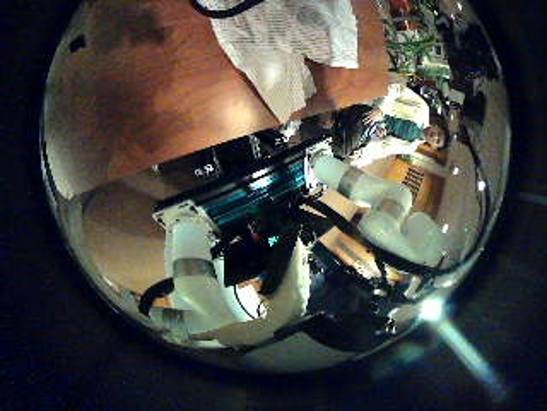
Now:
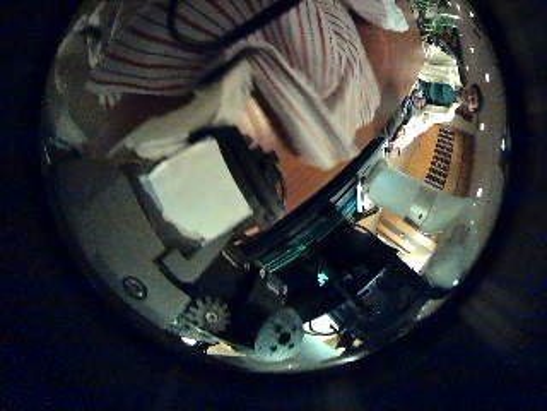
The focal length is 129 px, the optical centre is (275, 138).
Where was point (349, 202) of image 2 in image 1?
[299, 172]
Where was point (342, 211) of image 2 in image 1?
[292, 178]
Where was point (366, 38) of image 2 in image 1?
[313, 70]
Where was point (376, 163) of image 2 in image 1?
[321, 149]
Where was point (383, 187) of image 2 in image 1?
[323, 165]
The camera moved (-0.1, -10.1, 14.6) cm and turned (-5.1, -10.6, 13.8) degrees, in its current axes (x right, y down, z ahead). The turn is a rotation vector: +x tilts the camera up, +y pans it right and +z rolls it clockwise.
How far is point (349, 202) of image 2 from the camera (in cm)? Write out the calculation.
In image 1: (299, 172)
Lens distortion: too large to triangulate
Depth: about 25.2 cm
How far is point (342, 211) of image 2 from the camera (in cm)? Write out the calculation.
In image 1: (292, 178)
Lens distortion: too large to triangulate
Depth: about 25.1 cm
